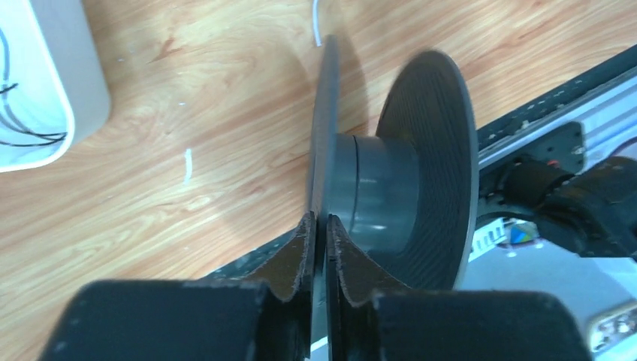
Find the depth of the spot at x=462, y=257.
About 14.2 cm.
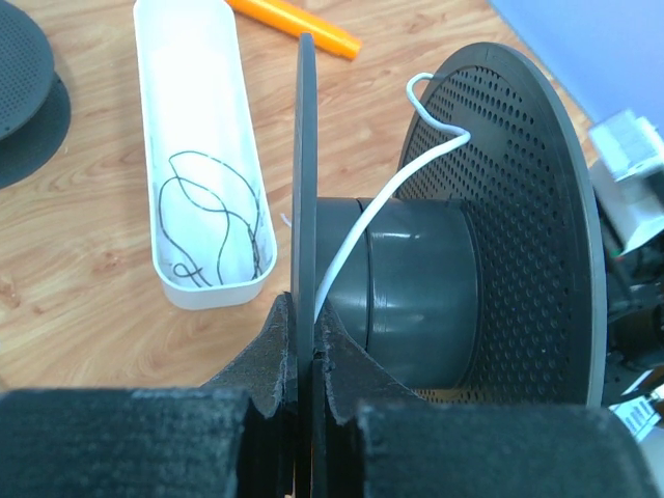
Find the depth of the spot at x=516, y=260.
About 14.3 cm.
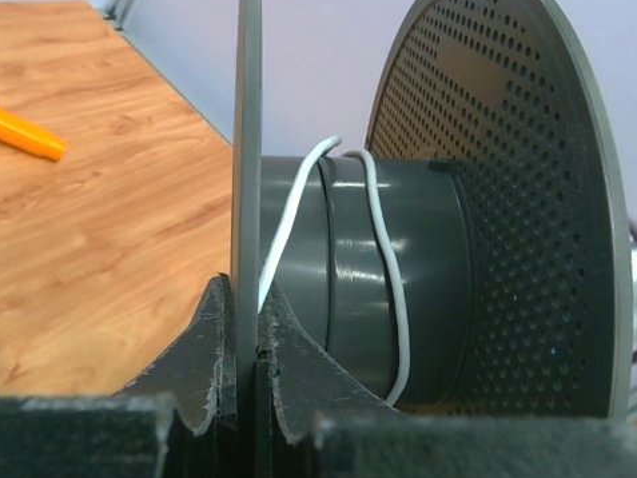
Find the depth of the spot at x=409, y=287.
About 16.1 cm.
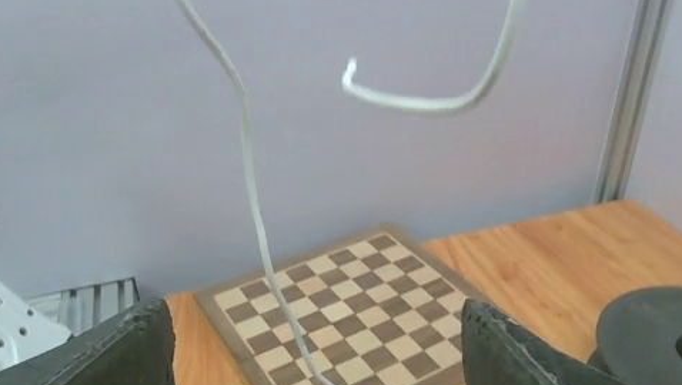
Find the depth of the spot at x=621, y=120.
About 90.2 cm.
